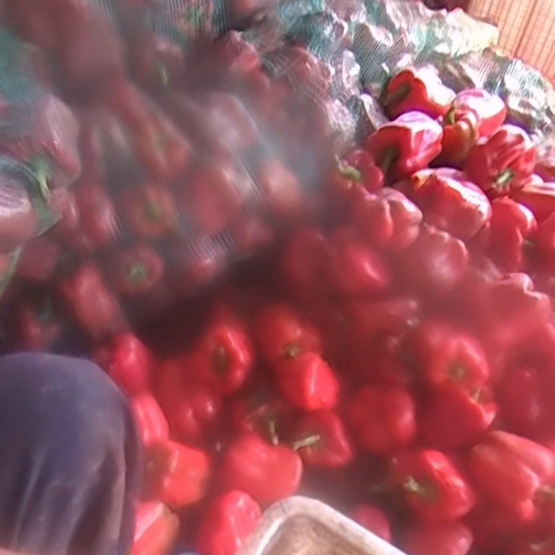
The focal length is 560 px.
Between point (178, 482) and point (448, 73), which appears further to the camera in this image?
point (448, 73)

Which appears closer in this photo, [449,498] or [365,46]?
[449,498]

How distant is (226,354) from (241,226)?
22.6 centimetres

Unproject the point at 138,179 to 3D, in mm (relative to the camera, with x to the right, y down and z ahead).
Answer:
(-213, -150, 854)

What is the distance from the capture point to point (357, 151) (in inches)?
37.71

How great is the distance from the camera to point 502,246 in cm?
82.5

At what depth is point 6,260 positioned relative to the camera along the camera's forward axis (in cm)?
71.5

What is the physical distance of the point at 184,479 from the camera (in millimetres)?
731

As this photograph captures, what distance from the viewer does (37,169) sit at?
0.697 meters

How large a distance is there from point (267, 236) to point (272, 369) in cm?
25.4

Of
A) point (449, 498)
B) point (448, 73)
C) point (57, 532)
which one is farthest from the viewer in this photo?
point (448, 73)

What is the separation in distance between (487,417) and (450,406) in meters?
0.052

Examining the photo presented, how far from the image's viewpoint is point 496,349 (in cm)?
75.6

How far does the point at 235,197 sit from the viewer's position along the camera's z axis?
35.10 inches

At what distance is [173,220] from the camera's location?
0.898 meters

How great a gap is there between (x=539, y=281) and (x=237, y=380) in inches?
19.75

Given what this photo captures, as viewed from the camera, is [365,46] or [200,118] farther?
[365,46]

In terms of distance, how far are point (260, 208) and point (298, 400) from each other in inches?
12.69

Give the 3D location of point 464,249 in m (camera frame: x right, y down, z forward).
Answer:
(0.267, -0.040, 0.798)

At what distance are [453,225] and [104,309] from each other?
0.570 meters

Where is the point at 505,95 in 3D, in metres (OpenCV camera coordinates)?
(0.600, -0.478, 1.471)

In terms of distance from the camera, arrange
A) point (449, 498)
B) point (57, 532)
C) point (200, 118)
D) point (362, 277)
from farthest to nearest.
point (200, 118) > point (362, 277) > point (449, 498) > point (57, 532)

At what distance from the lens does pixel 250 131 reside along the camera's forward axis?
96.0 cm
